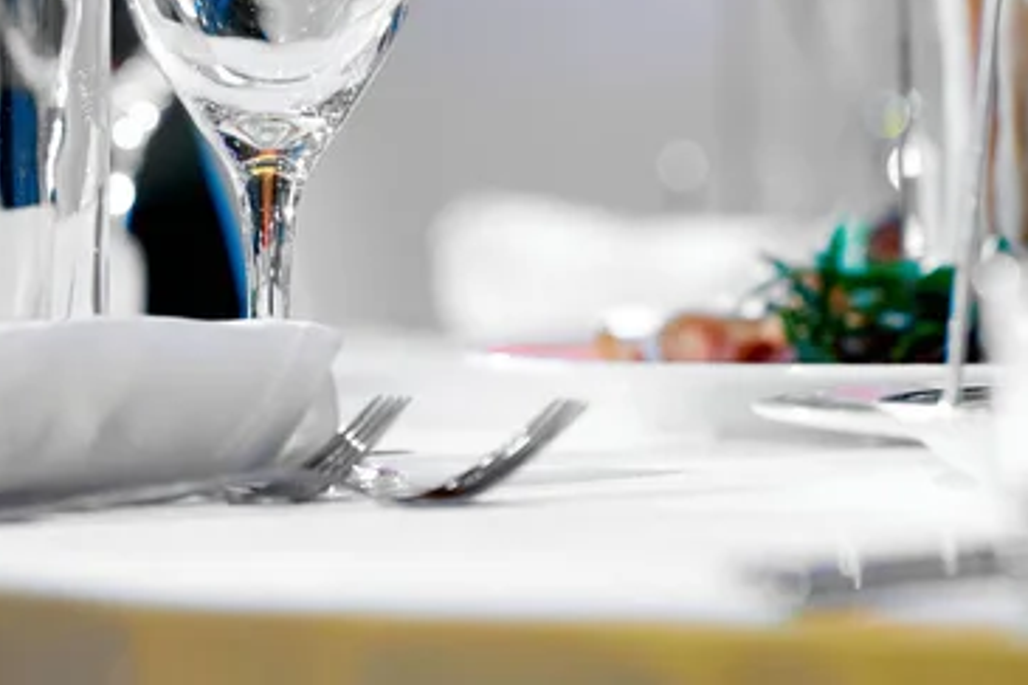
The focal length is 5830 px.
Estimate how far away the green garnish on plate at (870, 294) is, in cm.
177.5
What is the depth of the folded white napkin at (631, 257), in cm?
243.9
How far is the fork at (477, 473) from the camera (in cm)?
153.7
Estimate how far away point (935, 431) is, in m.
1.488
